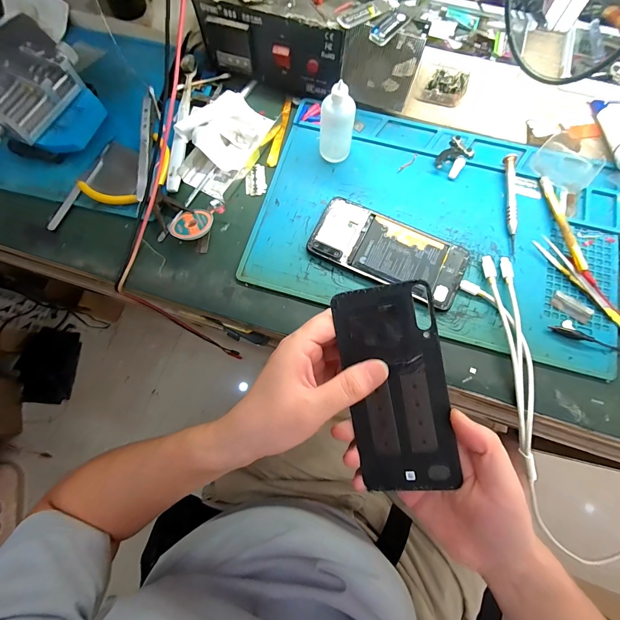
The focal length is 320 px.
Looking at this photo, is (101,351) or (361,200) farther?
(101,351)

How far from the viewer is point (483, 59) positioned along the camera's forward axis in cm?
40.4

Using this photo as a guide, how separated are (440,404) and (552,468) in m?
1.018

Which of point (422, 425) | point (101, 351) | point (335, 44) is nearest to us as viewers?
point (422, 425)

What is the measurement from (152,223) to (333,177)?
0.205 m

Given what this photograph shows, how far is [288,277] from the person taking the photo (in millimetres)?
330

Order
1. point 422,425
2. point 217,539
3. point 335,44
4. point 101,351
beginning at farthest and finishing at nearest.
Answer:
point 101,351 → point 217,539 → point 335,44 → point 422,425

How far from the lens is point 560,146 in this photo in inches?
14.31

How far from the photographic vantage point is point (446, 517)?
0.791 feet

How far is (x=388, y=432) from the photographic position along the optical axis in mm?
239

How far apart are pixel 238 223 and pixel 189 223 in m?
0.051

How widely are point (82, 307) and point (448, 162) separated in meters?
0.981

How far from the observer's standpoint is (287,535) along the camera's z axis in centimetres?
33.3

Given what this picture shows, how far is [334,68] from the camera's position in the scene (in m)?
0.348

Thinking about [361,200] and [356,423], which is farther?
[361,200]

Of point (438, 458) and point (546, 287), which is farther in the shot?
point (546, 287)

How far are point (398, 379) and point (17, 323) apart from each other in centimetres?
121.3

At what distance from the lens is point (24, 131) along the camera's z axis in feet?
1.090

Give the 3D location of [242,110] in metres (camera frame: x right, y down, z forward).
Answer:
(-0.079, -0.235, 0.374)

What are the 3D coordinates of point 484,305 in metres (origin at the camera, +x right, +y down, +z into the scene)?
(0.176, -0.004, 0.318)

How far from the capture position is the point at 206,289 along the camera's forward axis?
0.331 metres

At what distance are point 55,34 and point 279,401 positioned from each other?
0.553 meters

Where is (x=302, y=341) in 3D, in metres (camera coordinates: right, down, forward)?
(-0.005, 0.023, 0.229)
